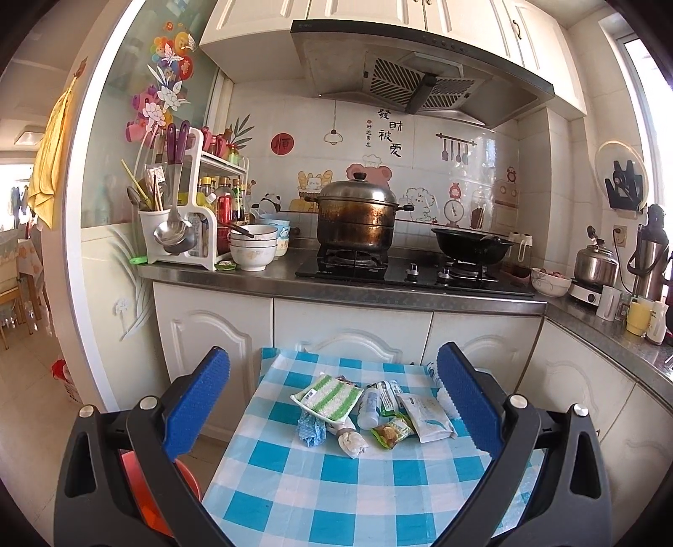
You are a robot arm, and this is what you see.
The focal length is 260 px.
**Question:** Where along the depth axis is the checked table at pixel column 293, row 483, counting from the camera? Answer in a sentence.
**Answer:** Its depth is about 28.1 cm.

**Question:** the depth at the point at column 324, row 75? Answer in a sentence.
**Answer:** It's 78.0 cm away.

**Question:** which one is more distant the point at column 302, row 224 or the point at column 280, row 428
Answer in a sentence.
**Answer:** The point at column 302, row 224 sits farther back.

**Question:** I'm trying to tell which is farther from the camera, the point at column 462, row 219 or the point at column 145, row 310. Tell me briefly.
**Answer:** the point at column 462, row 219

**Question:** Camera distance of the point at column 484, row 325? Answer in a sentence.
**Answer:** That's 62.5 cm.

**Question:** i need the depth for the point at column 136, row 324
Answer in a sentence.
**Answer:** The camera is 66.0 cm from the point at column 136, row 324.

